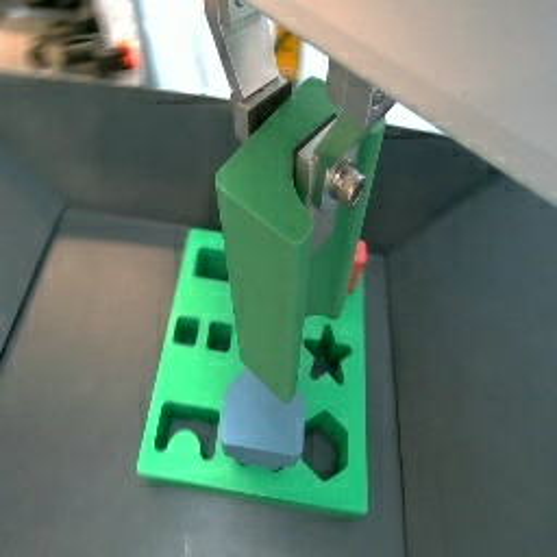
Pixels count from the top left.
**Question:** Nearer to camera: pixel 338,488, or pixel 55,92?
**Answer:** pixel 338,488

**Question:** Measure how far pixel 55,92 and pixel 338,488 are from each other. Answer in centimeters. Digits only.
**Answer:** 47

**Question:** Range to pixel 64,240? Answer in centimeters. Digits only.
**Answer:** 49

